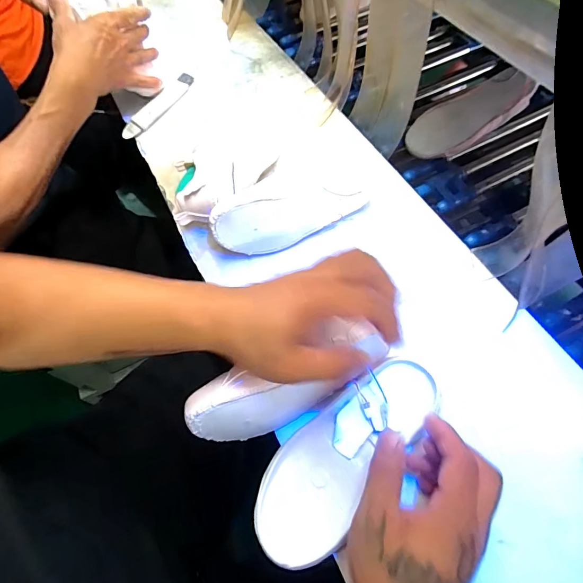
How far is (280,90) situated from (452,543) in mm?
645

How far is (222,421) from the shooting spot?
1.080 feet

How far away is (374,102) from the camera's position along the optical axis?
0.56 metres

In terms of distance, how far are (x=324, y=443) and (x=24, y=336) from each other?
0.844 feet

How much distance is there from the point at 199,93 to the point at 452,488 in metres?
0.66

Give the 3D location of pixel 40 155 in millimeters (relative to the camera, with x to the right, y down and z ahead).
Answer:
(-291, -158, 451)

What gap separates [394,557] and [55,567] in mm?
239

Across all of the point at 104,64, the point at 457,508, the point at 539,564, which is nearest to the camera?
the point at 457,508

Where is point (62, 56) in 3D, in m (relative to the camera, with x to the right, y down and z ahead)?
(-0.279, -0.286, 0.475)

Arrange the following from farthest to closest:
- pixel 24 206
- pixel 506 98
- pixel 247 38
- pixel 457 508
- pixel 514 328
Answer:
pixel 247 38 → pixel 506 98 → pixel 24 206 → pixel 514 328 → pixel 457 508

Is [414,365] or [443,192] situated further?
[443,192]

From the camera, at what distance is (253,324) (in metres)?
0.27

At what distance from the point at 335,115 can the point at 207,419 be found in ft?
1.53

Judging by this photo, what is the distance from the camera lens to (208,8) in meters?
0.77

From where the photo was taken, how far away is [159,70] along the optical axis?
636 millimetres

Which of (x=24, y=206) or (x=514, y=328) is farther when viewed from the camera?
(x=24, y=206)

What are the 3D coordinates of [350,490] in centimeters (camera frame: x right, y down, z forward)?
(5.0, 16.9, 33.0)

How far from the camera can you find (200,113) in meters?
0.63

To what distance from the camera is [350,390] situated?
36.2 centimetres

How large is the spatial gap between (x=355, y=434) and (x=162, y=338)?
0.19 m

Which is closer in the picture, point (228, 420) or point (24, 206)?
point (228, 420)

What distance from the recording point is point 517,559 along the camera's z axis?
31.3 centimetres

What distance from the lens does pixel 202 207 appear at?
46.2 centimetres
